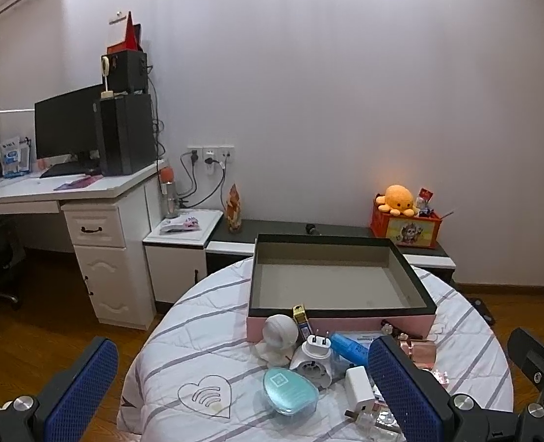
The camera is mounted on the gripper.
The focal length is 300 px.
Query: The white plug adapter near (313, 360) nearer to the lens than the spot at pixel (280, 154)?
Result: Yes
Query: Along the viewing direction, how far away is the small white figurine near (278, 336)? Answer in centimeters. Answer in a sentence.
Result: The depth is 34.6 centimeters.
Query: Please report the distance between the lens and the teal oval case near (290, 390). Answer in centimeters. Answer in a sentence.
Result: Its depth is about 29.2 centimeters.
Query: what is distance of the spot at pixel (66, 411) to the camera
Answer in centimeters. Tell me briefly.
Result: Approximately 5.6 centimeters.
